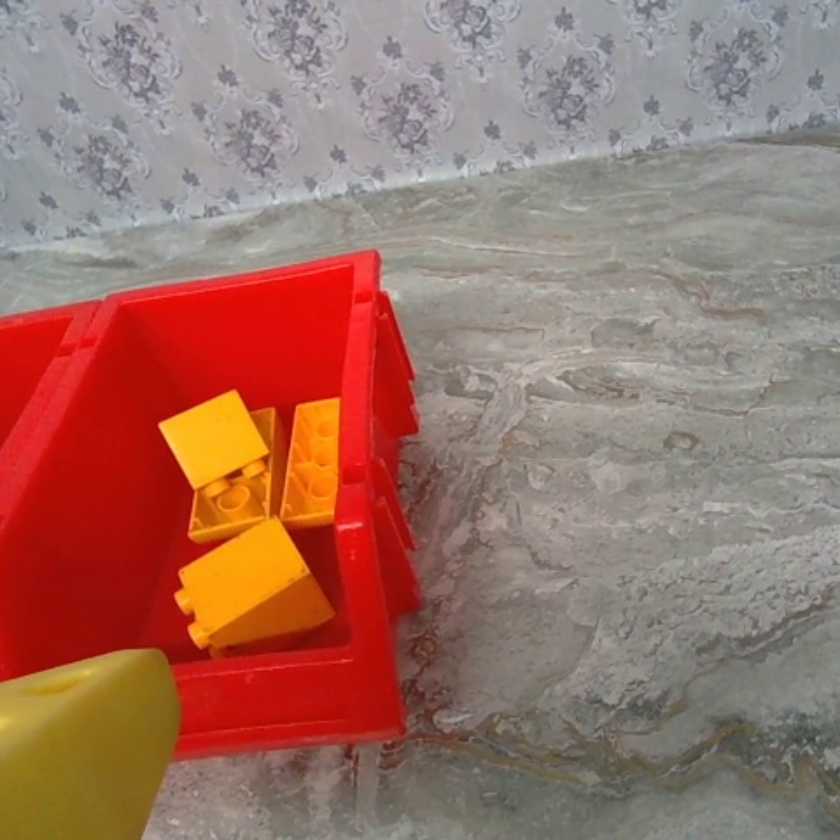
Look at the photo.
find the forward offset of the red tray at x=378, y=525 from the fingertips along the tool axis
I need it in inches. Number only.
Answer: 4.0
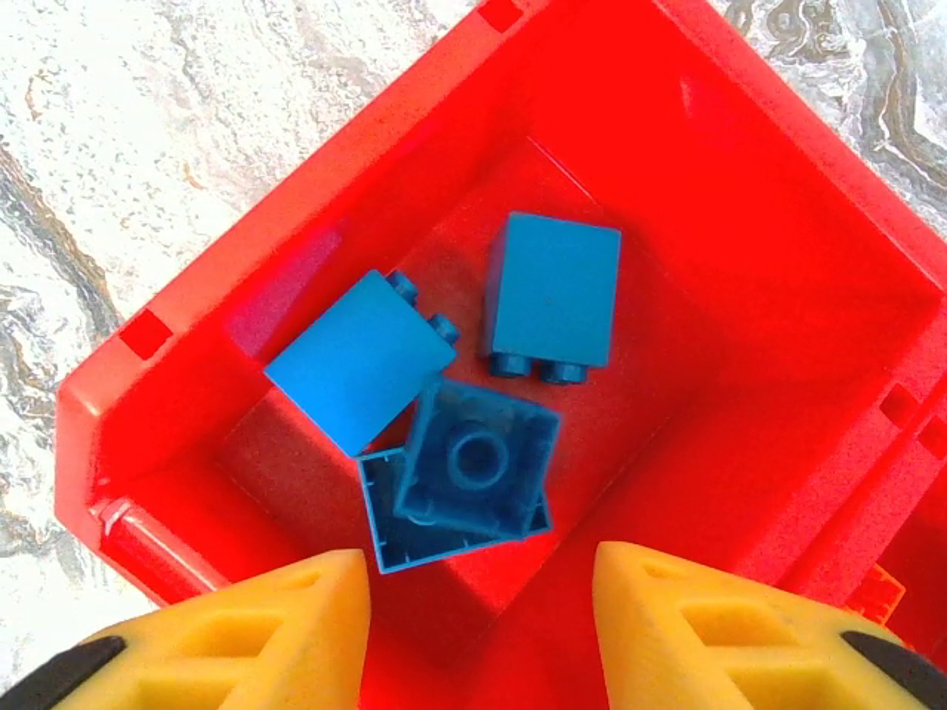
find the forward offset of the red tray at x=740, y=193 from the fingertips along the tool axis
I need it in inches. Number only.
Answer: 2.8
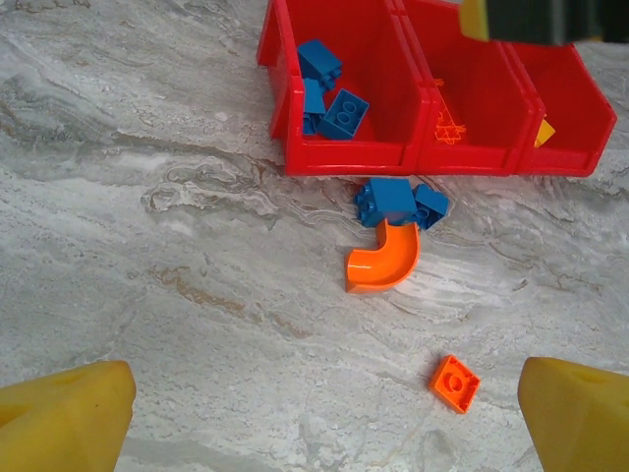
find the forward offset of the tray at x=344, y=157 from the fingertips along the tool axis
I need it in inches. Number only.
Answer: 9.7
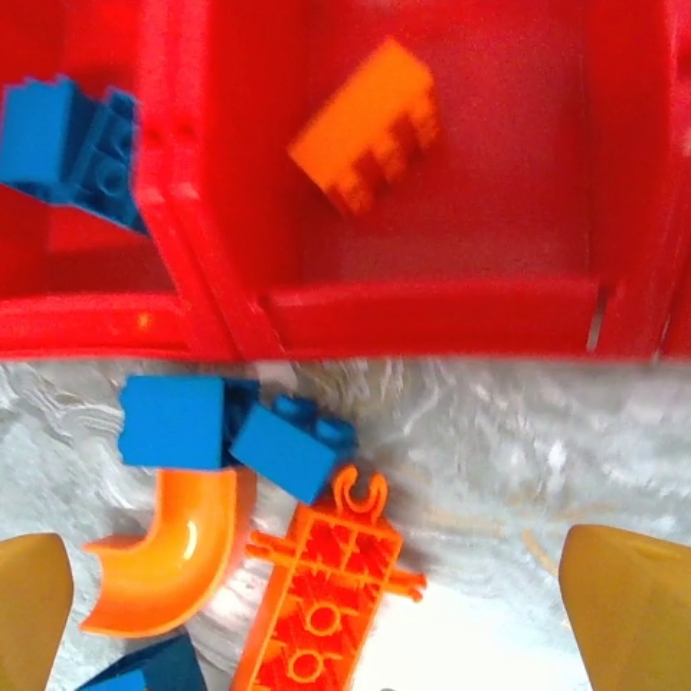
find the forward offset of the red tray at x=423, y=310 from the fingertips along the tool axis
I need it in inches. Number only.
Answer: 2.9
